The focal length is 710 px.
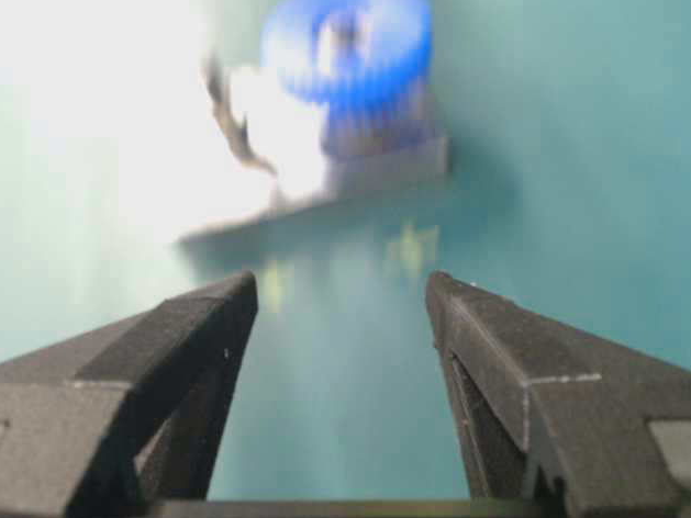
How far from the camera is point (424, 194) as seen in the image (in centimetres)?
36.1

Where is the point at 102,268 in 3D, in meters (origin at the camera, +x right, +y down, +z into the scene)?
(-0.122, 0.005, 0.358)

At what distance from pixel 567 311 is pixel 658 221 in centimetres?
6.8

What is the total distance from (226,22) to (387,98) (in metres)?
0.17

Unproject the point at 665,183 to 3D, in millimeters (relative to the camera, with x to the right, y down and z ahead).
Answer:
(156, -37, 349)

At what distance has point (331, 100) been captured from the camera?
0.32 metres

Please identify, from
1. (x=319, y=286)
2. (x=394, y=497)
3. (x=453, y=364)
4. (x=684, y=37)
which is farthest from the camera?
(x=684, y=37)

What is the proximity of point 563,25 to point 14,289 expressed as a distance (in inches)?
13.17

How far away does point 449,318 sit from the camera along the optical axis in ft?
0.43

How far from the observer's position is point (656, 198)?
34.4cm

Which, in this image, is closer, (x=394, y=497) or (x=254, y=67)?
(x=394, y=497)

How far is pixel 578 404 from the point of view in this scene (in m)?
0.08

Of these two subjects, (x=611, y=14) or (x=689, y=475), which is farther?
(x=611, y=14)

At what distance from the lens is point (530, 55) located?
40.8 cm

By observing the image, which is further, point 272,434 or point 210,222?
point 210,222

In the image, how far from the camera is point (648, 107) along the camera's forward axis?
377 millimetres

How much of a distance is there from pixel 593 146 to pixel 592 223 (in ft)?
0.16

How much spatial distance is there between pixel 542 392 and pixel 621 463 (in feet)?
0.04

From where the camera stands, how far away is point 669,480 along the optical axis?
0.08 m

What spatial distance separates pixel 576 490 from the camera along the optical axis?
0.08 metres

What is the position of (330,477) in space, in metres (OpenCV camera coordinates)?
(-0.006, 0.088, 0.285)

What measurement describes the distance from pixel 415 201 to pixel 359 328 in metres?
0.08

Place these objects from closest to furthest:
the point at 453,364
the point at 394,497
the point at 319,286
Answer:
the point at 453,364, the point at 394,497, the point at 319,286
